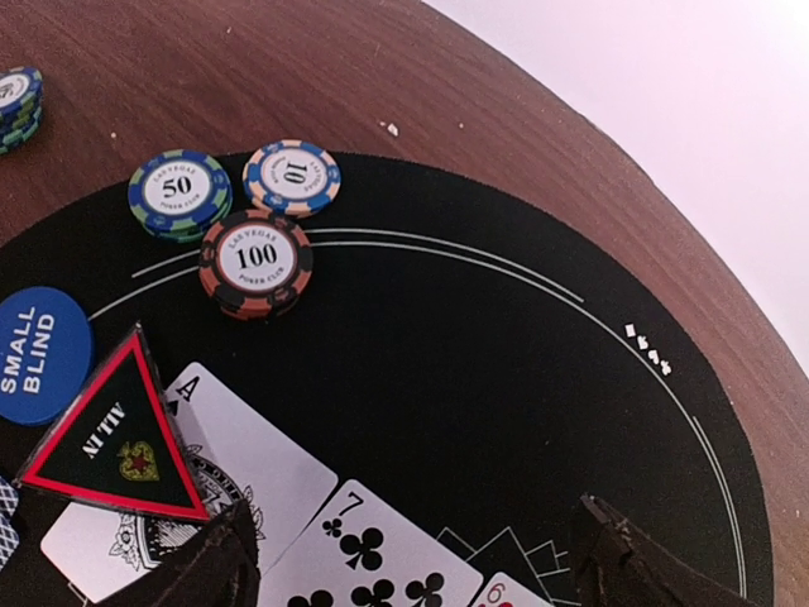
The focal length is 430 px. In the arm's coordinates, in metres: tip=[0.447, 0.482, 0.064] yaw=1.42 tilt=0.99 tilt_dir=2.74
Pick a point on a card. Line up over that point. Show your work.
Card: at (360, 555)
Spot straight below the gripper: (374, 529)
Offset right in the picture ≈ -0.005 m
Offset up in the picture ≈ -0.009 m
Picture right, in the arm's axes = (cos(yaw), sin(yaw)) = (cos(1.42), sin(1.42)) = (0.150, 0.989)
Picture up, in the arm's axes = (-sin(yaw), cos(yaw)) = (-0.989, 0.150)
Move = offset right × picture right + offset up × picture up = -0.005 × (0.150, 0.989) + (-0.009) × (-0.989, 0.150) = (0.008, -0.006) m
Target = tip + move = (0.447, 0.482) + (0.008, -0.006) = (0.455, 0.476) m
Length of the move = √(0.008² + (-0.006)²) = 0.010 m
Lined up to begin with (within 0.02 m)? 0.010 < 0.02, so yes
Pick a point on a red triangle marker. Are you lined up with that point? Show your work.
Red triangle marker: at (110, 454)
Spot straight below the gripper: (374, 529)
Offset right in the picture ≈ -0.084 m
Offset up in the picture ≈ 0.013 m
Picture right, in the arm's axes = (cos(yaw), sin(yaw)) = (cos(1.42), sin(1.42)) = (0.150, 0.989)
Picture up, in the arm's axes = (-sin(yaw), cos(yaw)) = (-0.989, 0.150)
Move = offset right × picture right + offset up × picture up = -0.084 × (0.150, 0.989) + 0.013 × (-0.989, 0.150) = (-0.025, -0.081) m
Target = tip + move = (0.447, 0.482) + (-0.025, -0.081) = (0.422, 0.401) m
Length of the move = √((-0.025)² + (-0.081)²) = 0.085 m
Lined up (within 0.02 m)? 0.085 ≥ 0.02, so no
